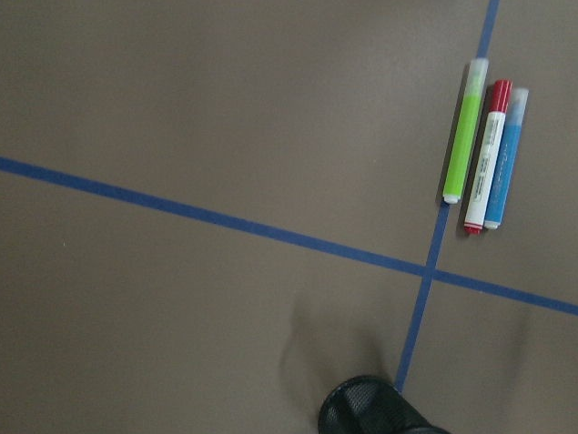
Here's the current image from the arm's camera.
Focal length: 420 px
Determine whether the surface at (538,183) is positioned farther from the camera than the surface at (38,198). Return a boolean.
True
